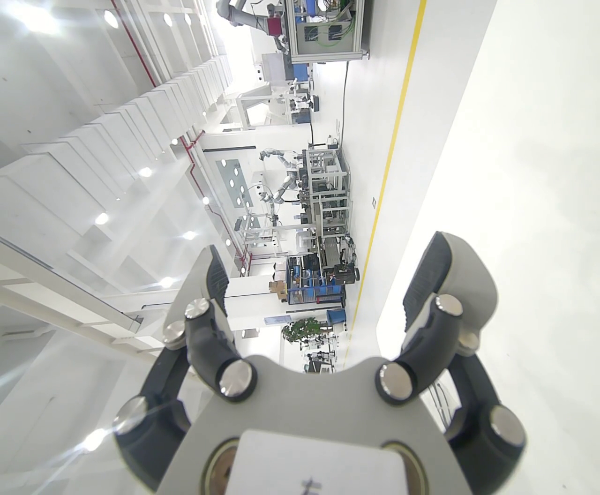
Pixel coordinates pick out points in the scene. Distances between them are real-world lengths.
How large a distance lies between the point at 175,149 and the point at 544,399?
608.2 cm

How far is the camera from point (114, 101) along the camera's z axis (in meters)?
3.086

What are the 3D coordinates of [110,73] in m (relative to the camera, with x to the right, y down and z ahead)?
(-2.954, -2.244, 2.965)

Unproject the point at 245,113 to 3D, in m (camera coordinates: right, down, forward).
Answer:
(-1.795, -2.902, 5.126)

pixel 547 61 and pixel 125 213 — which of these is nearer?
pixel 547 61

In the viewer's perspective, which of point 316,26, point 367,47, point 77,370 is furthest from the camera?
point 77,370

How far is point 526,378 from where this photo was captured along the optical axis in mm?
227

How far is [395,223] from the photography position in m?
2.427

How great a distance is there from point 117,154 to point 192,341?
377.7cm

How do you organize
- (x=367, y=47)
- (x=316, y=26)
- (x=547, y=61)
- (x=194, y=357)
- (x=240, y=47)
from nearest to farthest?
(x=194, y=357) < (x=547, y=61) < (x=316, y=26) < (x=367, y=47) < (x=240, y=47)

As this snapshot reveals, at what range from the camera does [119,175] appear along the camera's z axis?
272.1cm

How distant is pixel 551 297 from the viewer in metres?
0.196

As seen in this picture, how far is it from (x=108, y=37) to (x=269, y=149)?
3084 mm

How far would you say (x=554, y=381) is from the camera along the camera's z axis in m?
0.199

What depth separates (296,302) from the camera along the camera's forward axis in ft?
18.675

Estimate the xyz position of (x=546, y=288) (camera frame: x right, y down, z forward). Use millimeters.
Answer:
(219, 55, 200)

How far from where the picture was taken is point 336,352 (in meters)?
5.910

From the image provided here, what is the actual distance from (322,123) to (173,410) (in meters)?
5.739

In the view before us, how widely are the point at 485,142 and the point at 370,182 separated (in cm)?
304.7

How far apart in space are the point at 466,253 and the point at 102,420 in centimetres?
652.4

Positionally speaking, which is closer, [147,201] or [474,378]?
[474,378]

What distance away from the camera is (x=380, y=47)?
241.3cm

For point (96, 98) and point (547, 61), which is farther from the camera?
point (96, 98)
